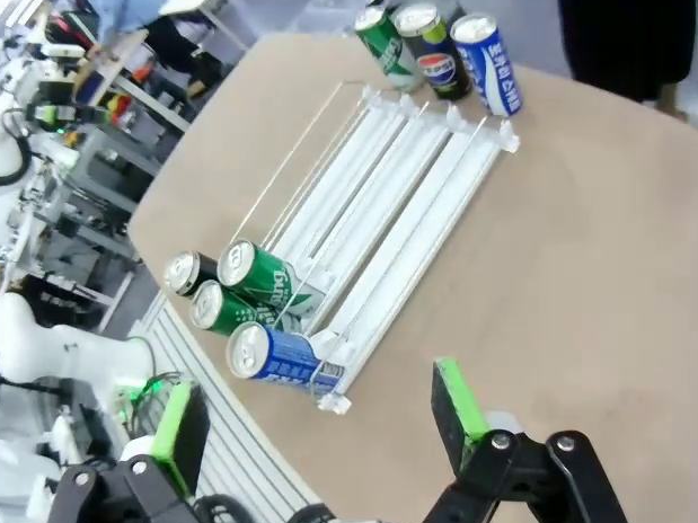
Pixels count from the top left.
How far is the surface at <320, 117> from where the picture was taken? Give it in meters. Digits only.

0.645

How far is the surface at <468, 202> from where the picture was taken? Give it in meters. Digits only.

0.453

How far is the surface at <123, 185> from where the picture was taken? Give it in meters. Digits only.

2.550

